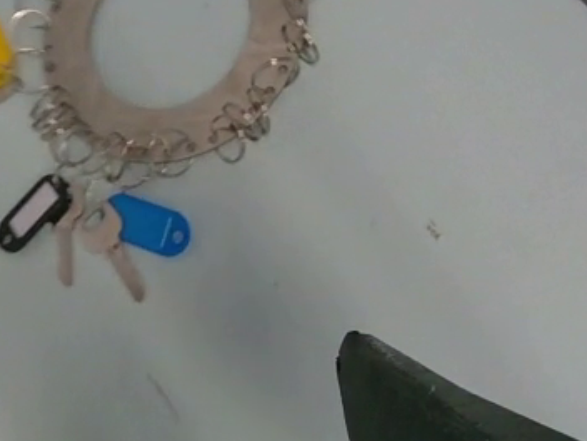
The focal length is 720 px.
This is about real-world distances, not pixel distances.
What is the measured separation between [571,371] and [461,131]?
0.348 feet

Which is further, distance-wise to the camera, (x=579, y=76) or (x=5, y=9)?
(x=5, y=9)

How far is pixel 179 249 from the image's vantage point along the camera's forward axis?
0.33m

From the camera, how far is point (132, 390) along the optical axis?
323 mm

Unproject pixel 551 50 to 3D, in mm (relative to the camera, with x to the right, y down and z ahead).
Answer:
(104, -69, 325)

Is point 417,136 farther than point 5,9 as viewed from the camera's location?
No

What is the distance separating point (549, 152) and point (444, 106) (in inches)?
1.81

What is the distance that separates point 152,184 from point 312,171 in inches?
3.02

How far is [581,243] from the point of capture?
0.31m

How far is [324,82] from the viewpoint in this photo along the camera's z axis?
1.113 ft

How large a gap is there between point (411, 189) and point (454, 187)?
0.02 meters

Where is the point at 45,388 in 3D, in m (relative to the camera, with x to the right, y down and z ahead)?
(-0.120, 0.082, 0.330)

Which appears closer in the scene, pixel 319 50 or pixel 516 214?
pixel 516 214

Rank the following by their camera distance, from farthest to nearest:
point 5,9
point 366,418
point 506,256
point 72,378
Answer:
point 5,9 > point 72,378 > point 506,256 > point 366,418

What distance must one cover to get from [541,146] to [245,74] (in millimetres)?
131

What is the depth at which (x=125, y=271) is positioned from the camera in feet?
1.10

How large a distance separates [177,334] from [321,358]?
0.07 meters

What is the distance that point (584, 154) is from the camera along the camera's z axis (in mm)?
313

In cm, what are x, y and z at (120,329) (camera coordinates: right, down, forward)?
(-8.2, 5.2, 33.0)

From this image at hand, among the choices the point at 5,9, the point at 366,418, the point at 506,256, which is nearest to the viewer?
the point at 366,418

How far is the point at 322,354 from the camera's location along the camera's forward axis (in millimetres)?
313

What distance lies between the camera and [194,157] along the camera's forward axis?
1.120 feet

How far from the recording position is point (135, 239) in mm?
335
